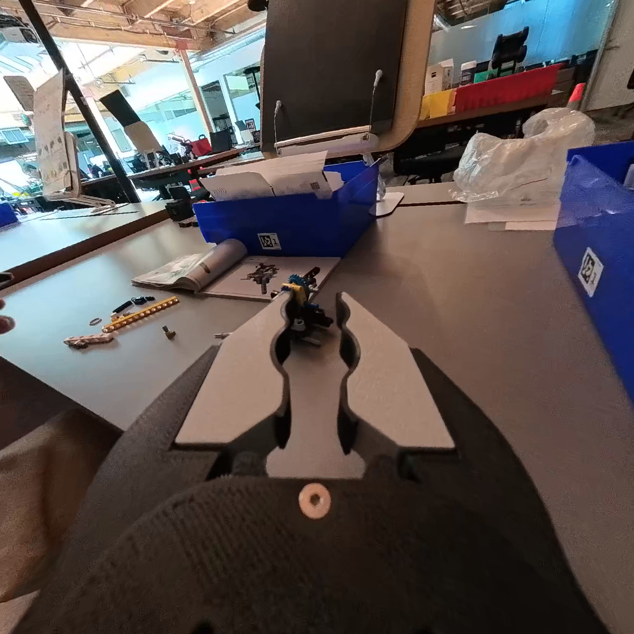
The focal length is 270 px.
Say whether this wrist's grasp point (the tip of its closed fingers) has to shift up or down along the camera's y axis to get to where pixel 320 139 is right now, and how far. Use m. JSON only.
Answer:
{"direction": "up", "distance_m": 0.318}

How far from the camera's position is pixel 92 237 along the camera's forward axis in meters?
0.78

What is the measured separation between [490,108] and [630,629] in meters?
1.80

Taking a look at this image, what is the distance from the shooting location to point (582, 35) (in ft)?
14.25

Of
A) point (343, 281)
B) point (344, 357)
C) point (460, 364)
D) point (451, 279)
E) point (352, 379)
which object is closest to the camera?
point (352, 379)

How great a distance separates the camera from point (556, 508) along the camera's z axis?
136 millimetres

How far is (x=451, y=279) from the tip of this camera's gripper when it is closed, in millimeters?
233

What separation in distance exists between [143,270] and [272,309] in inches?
21.73

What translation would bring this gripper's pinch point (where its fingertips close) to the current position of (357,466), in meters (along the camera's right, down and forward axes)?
(0.026, 0.110, 0.018)

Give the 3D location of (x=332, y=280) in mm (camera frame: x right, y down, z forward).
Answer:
(22, -51, 371)

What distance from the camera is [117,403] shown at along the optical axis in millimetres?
257

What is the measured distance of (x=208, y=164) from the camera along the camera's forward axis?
8.306 feet

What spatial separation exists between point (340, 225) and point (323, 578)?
1.262ft

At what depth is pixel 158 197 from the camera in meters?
4.54

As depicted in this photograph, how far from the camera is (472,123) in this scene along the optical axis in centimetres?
146.2

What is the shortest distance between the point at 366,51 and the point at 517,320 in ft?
1.59

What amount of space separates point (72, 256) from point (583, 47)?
7.60 m

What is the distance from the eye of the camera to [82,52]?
489.8 cm

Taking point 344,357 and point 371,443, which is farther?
point 344,357

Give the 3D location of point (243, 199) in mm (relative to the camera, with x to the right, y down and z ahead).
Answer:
(-115, -183, 417)

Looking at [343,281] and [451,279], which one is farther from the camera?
[343,281]

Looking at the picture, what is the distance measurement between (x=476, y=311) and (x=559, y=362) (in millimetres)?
78

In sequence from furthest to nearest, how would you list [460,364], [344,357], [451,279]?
[451,279] > [460,364] > [344,357]

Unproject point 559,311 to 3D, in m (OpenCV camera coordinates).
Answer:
(0.224, -0.005, 0.245)

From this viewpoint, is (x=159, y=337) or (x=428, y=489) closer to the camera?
(x=428, y=489)

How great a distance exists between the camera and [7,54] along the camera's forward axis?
406.8 cm

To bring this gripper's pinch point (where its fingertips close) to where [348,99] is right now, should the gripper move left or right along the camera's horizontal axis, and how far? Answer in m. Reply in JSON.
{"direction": "right", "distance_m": 0.055}
